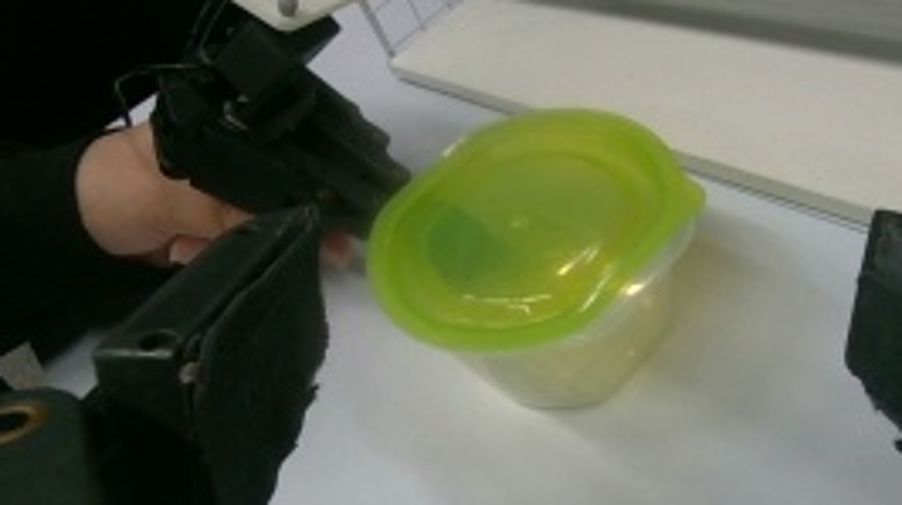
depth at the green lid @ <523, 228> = 23.9 cm
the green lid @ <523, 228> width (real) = 10.0 cm
